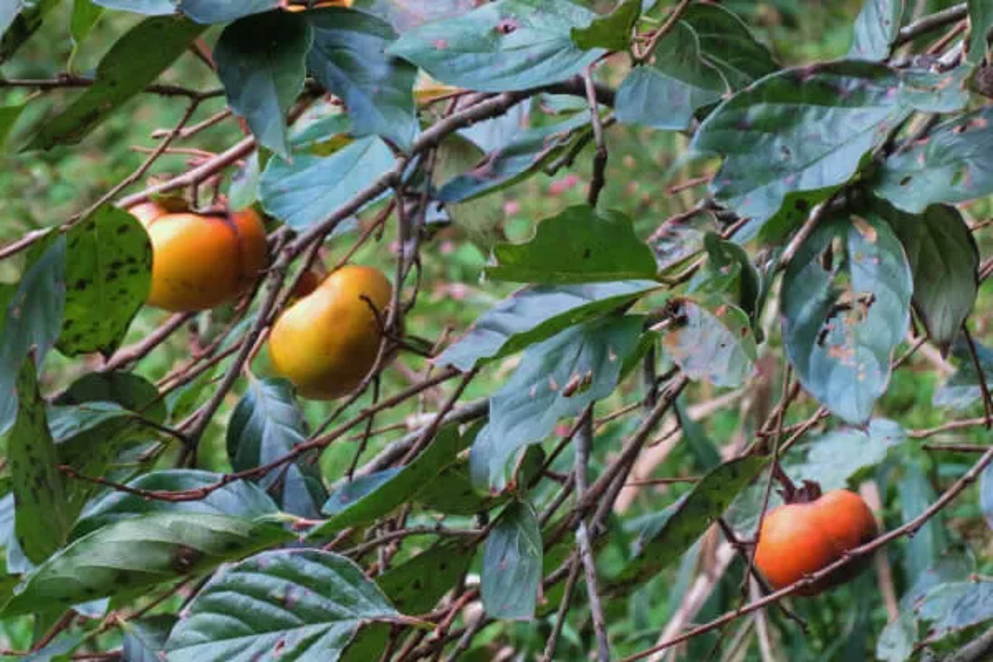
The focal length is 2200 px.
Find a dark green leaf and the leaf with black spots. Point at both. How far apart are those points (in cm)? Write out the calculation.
Dark green leaf: pixel (537, 318), depth ≈ 103.2 cm
Leaf with black spots: pixel (846, 313), depth ≈ 97.7 cm
Offset across the image ≈ 13.6 cm
Depth offset = 103.2 − 97.7 = 5.5 cm
Straight-line distance = √(offset across the image² + depth offset²) = √(13.6² + 5.5²) = 14.7 cm
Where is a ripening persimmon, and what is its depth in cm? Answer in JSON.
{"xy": [201, 255], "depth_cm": 126.6}
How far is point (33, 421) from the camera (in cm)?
108.4
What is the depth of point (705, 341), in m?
0.994
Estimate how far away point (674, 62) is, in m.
1.102
